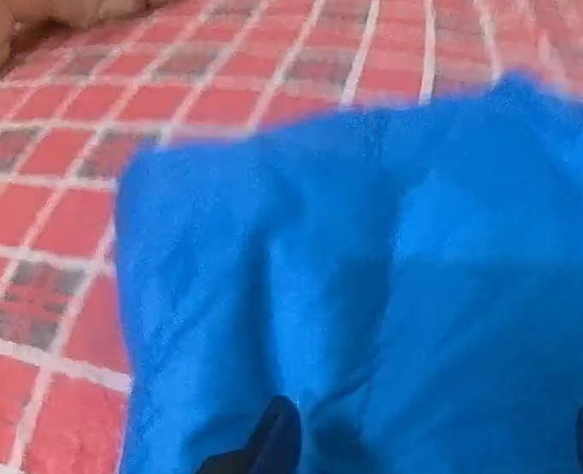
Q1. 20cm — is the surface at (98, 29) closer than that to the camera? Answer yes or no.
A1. no

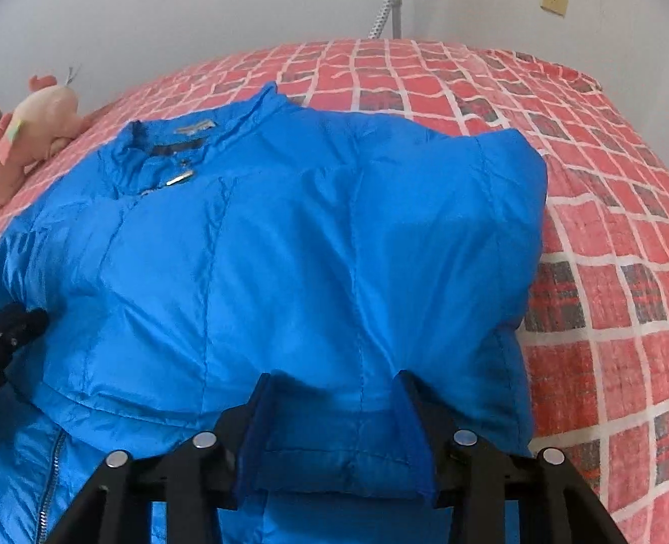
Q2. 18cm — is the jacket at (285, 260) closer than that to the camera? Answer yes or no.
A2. yes

